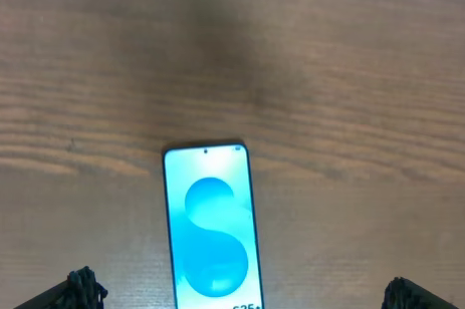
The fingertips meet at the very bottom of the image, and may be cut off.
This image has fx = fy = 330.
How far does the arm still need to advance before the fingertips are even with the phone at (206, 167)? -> 18.9 centimeters
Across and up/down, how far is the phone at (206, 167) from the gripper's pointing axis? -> Left 3.0 centimeters, down 4.2 centimeters
